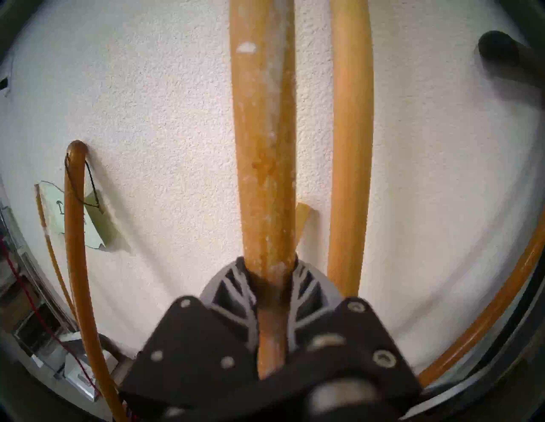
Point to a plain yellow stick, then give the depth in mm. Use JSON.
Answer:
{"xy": [351, 147], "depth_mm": 150}

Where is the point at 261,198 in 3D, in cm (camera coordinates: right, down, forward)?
(-0.3, -0.3, 8.4)

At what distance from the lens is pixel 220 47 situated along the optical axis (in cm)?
19.9

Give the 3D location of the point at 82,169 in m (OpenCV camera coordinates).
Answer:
(-0.293, -0.059, 0.281)

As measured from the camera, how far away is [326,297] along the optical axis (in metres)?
0.081

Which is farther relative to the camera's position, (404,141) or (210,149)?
(210,149)

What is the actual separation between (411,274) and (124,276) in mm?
552

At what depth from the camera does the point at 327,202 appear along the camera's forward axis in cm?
25.6

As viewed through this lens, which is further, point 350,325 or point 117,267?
point 117,267

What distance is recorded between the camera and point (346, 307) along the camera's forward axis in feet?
0.245

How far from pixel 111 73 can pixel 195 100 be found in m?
0.135

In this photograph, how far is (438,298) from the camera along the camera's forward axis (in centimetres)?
28.8

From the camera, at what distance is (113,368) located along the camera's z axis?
768mm

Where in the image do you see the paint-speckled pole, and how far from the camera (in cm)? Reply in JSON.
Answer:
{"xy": [262, 147], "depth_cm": 7.8}

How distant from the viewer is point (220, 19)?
18.5cm

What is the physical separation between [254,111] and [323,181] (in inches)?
7.27

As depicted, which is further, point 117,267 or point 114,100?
point 117,267

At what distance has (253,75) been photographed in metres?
0.069
